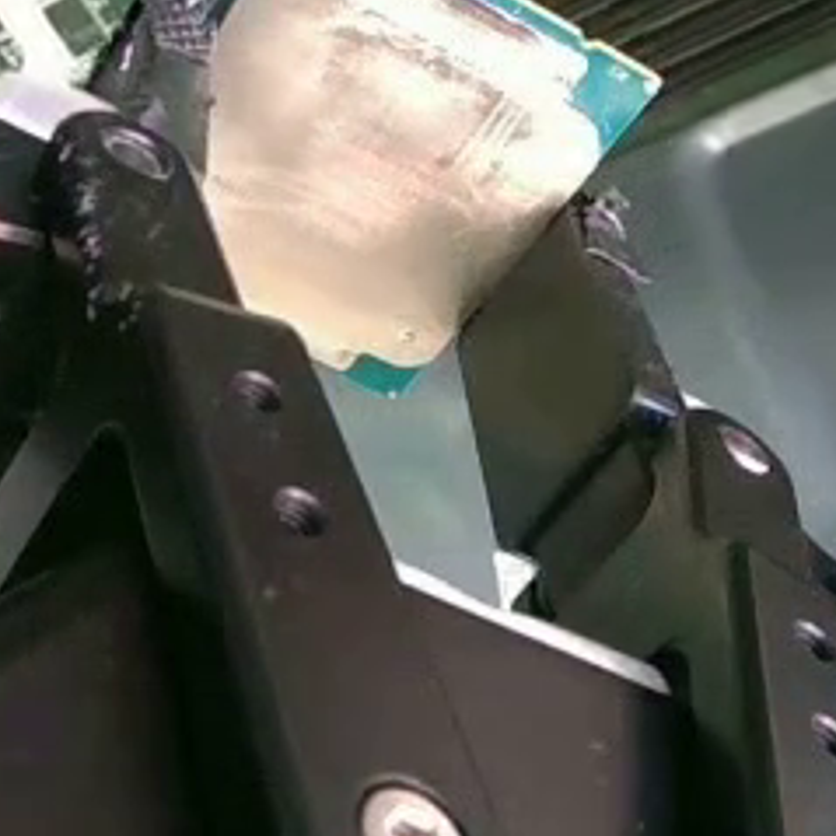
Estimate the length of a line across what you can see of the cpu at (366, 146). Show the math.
Physical span ≈ 4.1 cm
Edge pixels: (208, 55), (529, 240)
Span in pixels = √((529 - 208)² + (240 - 55)²) = 370 px
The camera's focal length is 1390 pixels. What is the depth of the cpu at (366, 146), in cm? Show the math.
Depth = focal length · physical span / span in pixels = 1390 · 4.1 / 370 = 15.4 cm
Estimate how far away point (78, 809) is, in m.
0.06
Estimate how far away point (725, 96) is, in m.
0.32
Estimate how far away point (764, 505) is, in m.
0.11
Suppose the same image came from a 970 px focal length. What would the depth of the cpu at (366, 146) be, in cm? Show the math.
Depth = focal length · physical span / span in pixels = 970 · 4.1 / 370 = 10.7 cm
